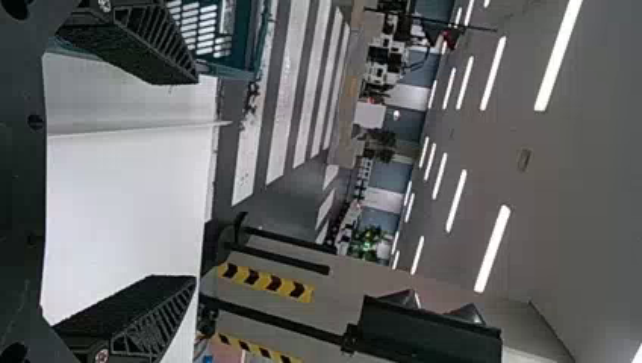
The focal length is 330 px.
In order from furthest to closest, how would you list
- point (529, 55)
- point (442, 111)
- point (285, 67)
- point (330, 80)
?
1. point (442, 111)
2. point (330, 80)
3. point (529, 55)
4. point (285, 67)

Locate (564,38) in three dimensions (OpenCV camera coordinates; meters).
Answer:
(2.579, -1.506, 3.454)

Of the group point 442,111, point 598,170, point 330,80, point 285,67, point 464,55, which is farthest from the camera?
point 442,111

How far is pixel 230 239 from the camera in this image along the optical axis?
2720mm

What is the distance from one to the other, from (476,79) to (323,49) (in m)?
4.20

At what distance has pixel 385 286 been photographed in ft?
9.32

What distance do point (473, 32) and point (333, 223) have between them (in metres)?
6.53

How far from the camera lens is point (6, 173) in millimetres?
125

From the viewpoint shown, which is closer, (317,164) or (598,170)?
(598,170)

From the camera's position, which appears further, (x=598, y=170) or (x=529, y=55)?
(x=529, y=55)

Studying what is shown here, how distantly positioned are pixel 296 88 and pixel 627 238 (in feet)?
10.07

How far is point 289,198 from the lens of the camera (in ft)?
14.71

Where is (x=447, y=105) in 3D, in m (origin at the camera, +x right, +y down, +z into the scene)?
(3.788, -2.253, 9.831)

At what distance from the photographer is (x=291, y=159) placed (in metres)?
4.12

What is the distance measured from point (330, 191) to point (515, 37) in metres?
4.95

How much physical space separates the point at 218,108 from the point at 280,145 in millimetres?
1455

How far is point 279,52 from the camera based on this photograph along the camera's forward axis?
2.94 m

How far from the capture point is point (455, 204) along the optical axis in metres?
6.30

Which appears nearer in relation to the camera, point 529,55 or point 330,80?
point 529,55

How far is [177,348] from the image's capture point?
72.4cm

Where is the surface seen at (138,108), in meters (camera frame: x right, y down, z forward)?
(-0.262, -0.103, 0.468)

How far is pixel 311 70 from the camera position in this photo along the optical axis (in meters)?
4.08

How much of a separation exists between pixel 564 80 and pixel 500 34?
3.31 metres
